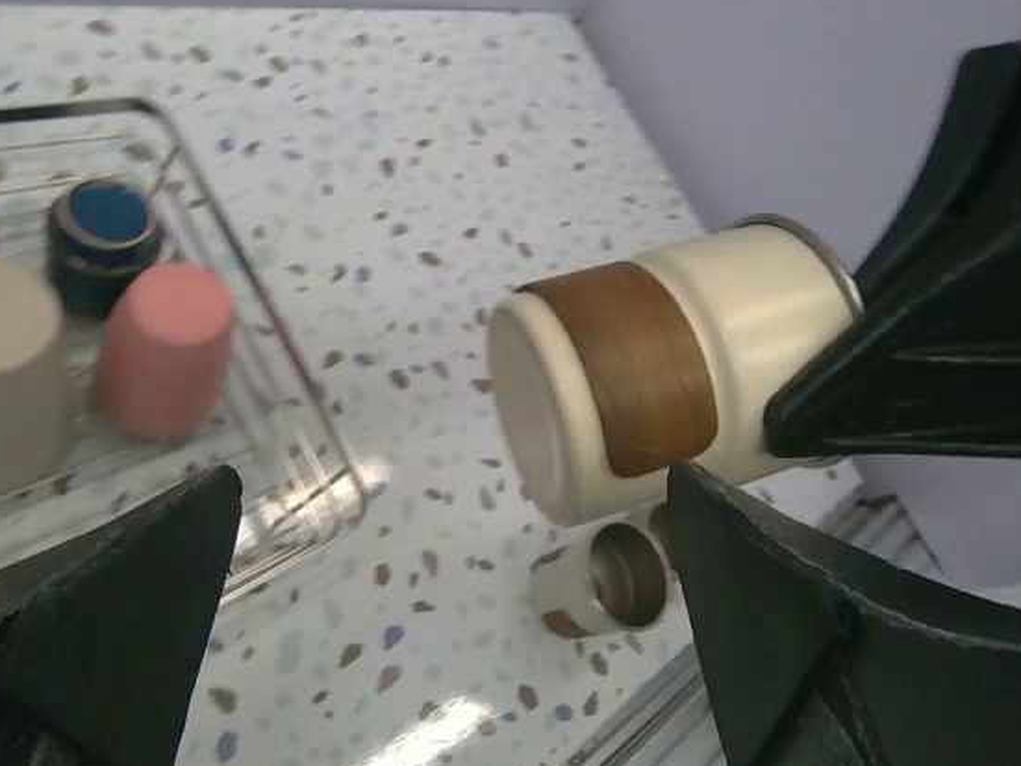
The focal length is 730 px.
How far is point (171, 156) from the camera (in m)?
0.566
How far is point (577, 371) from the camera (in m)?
0.168
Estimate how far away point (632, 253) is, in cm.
81.2
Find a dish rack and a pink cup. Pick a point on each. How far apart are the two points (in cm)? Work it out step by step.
Dish rack: at (19, 156), depth ≈ 51.2 cm
Pink cup: at (171, 327), depth ≈ 37.6 cm
Gap in the image plane ≈ 21.3 cm
Depth gap = 51.2 - 37.6 = 13.6 cm
Straight-line distance = sqrt(gap in the image plane^2 + depth gap^2) = sqrt(21.3^2 + 13.6^2) = 25.3 cm
